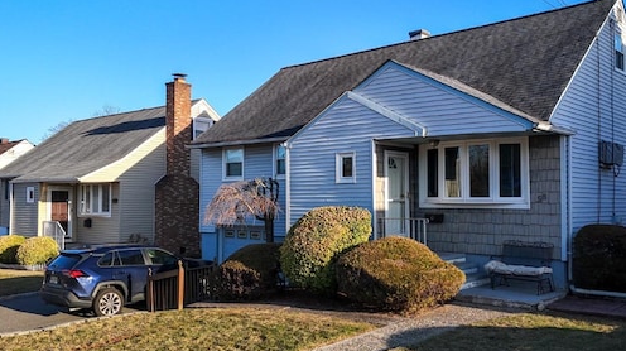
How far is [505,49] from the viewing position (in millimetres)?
14694

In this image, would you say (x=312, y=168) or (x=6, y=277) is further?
(x=6, y=277)

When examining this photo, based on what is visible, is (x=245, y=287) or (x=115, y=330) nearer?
(x=115, y=330)

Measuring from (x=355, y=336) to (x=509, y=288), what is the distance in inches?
196

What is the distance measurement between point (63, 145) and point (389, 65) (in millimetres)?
23102

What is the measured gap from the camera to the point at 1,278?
1782 centimetres

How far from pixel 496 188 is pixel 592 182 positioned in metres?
2.54

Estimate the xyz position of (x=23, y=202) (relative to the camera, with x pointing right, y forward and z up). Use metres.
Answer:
(-14.13, 26.23, -1.33)

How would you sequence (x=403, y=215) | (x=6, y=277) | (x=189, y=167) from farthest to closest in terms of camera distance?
(x=189, y=167) > (x=6, y=277) > (x=403, y=215)

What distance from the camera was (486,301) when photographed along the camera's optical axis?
1028 cm

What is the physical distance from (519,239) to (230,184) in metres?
8.76

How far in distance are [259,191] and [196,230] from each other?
26.3 ft

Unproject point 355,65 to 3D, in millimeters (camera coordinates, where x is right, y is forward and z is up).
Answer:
(1508, 19285, 3936)

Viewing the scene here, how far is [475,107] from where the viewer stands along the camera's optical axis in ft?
37.7

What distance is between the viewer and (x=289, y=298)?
11798mm

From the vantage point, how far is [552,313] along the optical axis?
9.52m

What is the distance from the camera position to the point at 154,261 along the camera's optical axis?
12867 mm

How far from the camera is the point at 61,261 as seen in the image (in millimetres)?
11697

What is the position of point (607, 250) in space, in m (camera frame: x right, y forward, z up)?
(5.93, 10.86, -1.51)

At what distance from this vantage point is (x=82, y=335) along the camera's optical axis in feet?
28.8

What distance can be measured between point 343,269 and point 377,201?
3.24 meters

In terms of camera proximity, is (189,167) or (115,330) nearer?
(115,330)

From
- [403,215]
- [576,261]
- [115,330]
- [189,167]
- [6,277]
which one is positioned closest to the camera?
[115,330]
